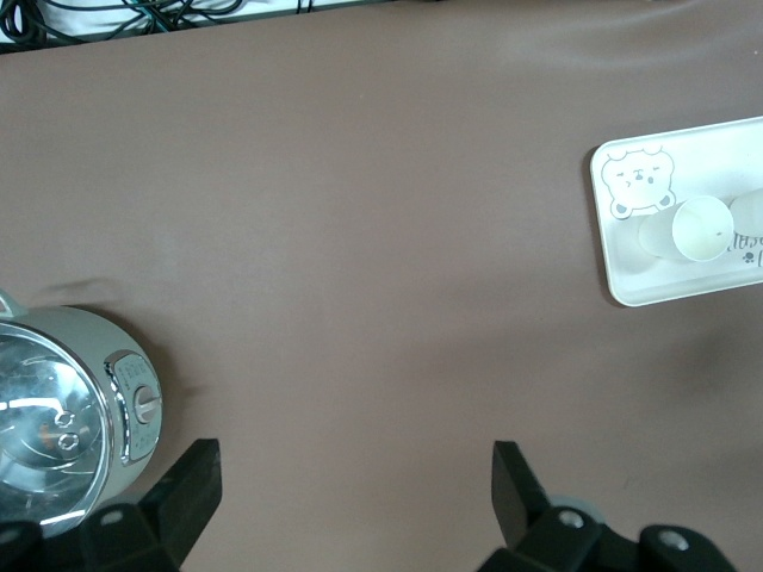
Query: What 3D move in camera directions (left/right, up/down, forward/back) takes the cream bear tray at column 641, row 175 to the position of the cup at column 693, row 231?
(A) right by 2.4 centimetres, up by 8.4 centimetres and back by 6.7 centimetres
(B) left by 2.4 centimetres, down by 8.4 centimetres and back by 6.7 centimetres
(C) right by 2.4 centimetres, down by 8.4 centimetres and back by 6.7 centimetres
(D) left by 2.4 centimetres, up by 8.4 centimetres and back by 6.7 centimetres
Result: (C) right by 2.4 centimetres, down by 8.4 centimetres and back by 6.7 centimetres
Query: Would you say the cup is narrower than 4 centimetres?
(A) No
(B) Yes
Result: (A) No
